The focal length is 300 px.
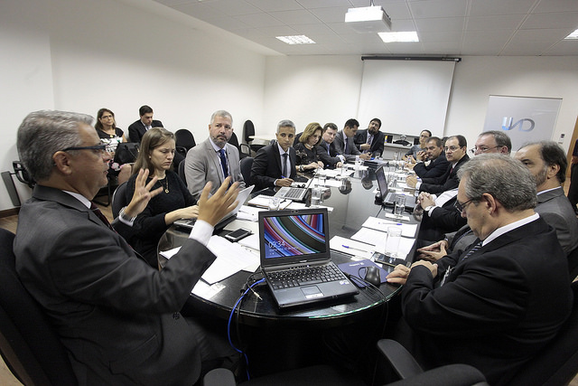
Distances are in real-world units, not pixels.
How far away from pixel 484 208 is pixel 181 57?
249 inches

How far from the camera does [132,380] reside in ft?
3.01

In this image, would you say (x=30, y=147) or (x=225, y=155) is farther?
(x=225, y=155)

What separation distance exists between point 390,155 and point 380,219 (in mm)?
5891

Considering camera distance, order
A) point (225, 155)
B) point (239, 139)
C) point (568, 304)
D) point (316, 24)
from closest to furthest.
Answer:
point (568, 304)
point (225, 155)
point (316, 24)
point (239, 139)

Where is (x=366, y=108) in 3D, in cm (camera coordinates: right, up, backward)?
(193, 212, -755)

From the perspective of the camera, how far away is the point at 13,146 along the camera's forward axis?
367 cm

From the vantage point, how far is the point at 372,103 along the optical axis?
747 centimetres

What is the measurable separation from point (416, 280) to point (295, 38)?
241 inches

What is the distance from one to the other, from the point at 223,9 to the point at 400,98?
452cm

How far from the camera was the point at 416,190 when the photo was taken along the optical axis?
3307 mm

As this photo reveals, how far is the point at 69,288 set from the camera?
0.77 metres

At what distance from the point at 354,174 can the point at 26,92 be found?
4.16 meters

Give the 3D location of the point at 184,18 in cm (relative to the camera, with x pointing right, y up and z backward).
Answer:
(-185, 309, -534)

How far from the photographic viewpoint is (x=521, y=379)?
89 centimetres

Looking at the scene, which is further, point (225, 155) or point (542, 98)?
point (542, 98)

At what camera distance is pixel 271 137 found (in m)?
8.13

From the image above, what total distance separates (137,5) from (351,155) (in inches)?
173

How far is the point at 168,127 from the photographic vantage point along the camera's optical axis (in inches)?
237

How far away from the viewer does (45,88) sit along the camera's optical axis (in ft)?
12.5

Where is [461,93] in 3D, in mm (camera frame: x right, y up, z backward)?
(3840, 2217, -6738)

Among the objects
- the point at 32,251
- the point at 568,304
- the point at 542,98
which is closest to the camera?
the point at 32,251

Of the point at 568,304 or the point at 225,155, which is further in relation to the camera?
the point at 225,155
